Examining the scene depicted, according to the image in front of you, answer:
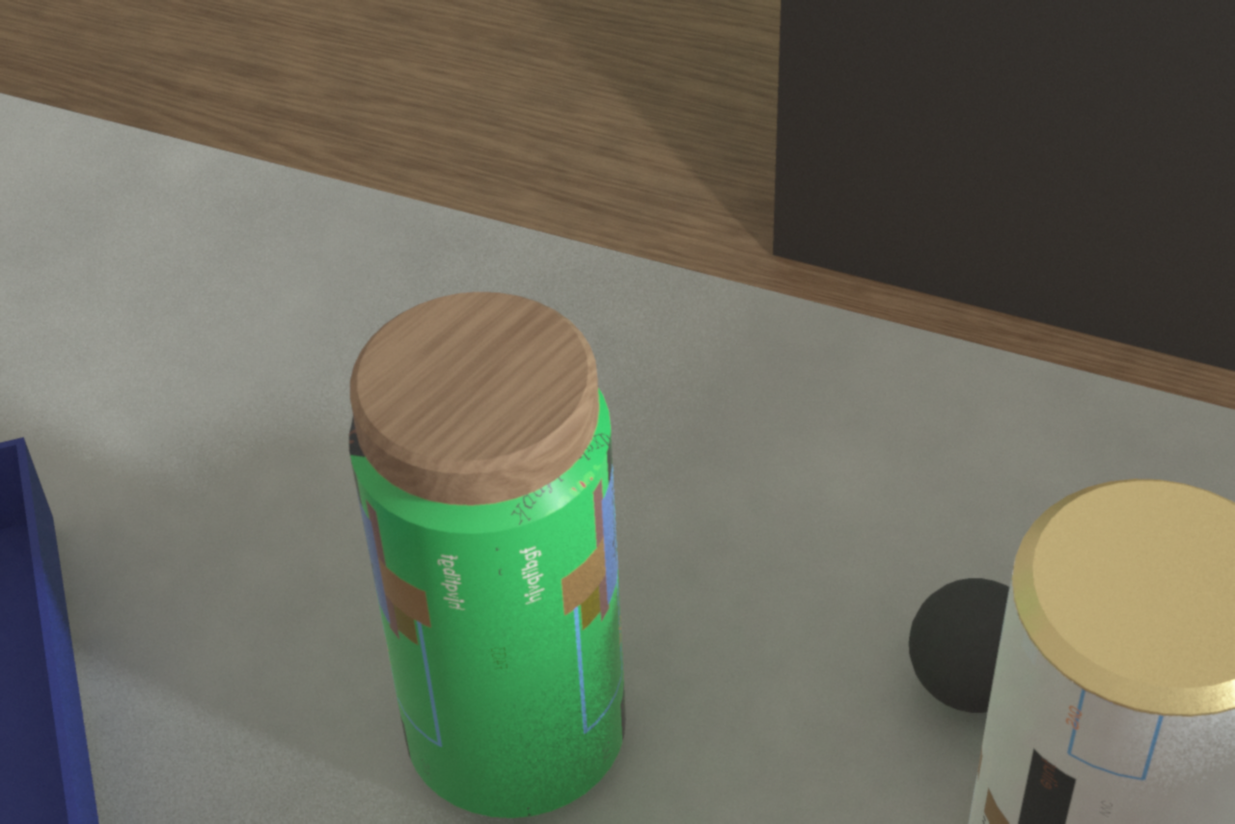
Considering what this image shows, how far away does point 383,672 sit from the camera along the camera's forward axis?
607mm

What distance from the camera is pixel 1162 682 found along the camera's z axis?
451 mm

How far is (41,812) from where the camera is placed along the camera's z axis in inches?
22.54

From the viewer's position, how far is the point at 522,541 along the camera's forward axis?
1.577ft

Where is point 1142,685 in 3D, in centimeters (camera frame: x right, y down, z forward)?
(11.3, 5.9, 45.1)

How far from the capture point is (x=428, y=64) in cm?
212.8

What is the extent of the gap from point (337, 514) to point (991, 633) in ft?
0.675

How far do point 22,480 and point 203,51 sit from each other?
161.4 centimetres

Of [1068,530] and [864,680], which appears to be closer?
[1068,530]

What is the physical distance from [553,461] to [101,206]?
1.092ft

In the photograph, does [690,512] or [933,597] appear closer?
[933,597]

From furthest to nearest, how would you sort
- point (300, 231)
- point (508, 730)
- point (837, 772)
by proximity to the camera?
point (300, 231), point (837, 772), point (508, 730)

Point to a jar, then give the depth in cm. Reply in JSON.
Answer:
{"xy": [493, 548], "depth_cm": 48.0}

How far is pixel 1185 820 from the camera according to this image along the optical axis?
483mm

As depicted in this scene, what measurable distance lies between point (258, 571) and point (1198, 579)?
0.950 ft

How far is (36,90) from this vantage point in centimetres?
212.0

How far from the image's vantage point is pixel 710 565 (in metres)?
0.630

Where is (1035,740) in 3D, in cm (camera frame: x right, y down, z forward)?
(9.6, 7.5, 48.3)
